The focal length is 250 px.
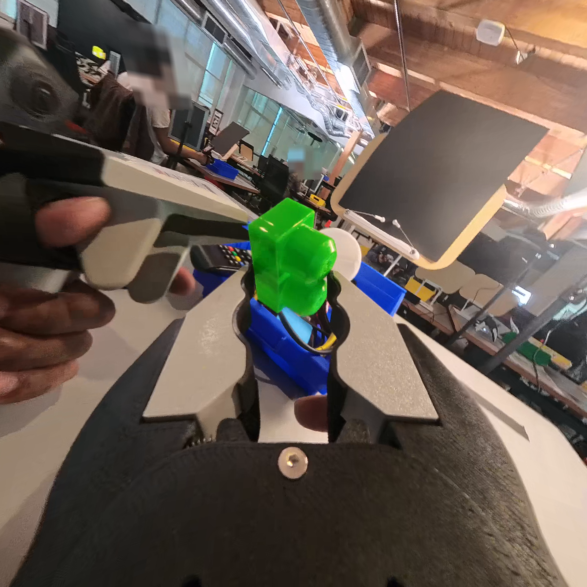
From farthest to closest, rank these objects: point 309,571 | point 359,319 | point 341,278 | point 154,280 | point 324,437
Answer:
point 324,437
point 154,280
point 341,278
point 359,319
point 309,571

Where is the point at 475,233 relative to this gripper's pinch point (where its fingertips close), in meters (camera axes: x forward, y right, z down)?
(0.373, 0.389, -0.112)

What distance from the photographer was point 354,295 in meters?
0.108

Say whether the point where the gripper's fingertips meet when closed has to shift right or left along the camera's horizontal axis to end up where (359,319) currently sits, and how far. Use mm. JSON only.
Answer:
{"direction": "right", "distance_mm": 27}

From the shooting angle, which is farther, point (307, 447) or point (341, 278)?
point (341, 278)

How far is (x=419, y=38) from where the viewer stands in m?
3.651

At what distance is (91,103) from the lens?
1997mm

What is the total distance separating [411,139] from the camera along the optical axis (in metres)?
0.607

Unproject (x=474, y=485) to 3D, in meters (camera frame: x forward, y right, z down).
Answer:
(0.051, 0.038, 0.040)

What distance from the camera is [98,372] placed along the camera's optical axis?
0.591 feet

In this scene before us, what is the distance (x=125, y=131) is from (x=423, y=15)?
4.056 metres

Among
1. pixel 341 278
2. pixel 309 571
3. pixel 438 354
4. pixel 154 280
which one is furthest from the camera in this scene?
pixel 438 354

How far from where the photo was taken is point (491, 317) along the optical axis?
5.779 ft

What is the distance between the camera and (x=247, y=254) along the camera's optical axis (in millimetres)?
308

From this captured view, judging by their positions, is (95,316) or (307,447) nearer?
(307,447)

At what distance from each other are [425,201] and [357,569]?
660mm

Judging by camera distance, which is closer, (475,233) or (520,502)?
(520,502)

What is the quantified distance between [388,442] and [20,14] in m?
4.576

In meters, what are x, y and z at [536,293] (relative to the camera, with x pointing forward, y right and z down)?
(2.270, 2.241, -0.004)

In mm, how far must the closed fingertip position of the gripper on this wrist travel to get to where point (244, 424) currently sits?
134

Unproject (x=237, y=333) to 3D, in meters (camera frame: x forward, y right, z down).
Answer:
(0.087, -0.020, 0.014)

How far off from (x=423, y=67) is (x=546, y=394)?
14.954 ft

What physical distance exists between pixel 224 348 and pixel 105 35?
246.56 inches

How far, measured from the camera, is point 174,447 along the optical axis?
5.6 cm

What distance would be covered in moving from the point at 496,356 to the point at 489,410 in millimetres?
245

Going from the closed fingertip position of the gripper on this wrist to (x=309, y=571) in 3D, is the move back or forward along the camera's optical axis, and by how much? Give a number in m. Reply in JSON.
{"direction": "back", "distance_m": 0.114}

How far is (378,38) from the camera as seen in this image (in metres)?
3.841
